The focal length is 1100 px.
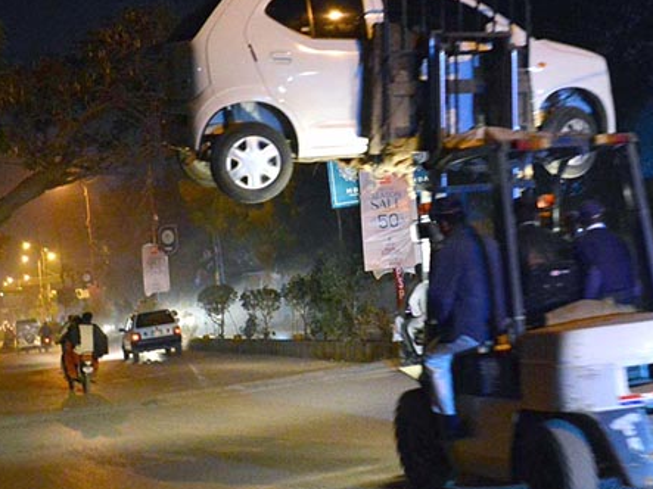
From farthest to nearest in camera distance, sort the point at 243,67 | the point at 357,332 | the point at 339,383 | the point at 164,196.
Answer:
the point at 164,196
the point at 357,332
the point at 339,383
the point at 243,67

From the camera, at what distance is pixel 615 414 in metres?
6.65

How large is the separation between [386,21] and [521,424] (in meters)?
5.70

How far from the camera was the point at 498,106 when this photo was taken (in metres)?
11.9

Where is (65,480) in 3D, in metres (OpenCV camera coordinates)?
(-2.66, 2.42, 11.38)

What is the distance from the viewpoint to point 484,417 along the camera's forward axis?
24.9 feet

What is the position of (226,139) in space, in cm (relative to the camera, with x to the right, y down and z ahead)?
(-102, -107, 1139)

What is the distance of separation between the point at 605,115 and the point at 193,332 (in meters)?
37.2

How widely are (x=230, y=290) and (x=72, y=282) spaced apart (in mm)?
24107

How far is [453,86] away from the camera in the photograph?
1169 cm

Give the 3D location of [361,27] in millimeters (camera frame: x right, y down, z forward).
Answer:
(383, -2323, 11904)

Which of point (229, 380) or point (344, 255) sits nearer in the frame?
point (229, 380)

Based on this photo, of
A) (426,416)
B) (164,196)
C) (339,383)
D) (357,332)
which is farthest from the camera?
(164,196)

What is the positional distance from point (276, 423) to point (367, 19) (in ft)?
18.7

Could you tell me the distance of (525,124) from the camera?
12138mm

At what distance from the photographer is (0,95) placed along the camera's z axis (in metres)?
22.5

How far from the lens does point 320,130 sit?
11.8 metres

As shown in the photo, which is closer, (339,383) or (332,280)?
(339,383)

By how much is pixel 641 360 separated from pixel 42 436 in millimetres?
11404

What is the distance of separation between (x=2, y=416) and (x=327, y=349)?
908 centimetres

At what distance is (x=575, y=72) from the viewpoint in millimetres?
13114

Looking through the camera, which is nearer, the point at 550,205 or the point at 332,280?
the point at 550,205

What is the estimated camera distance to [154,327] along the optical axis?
125 ft
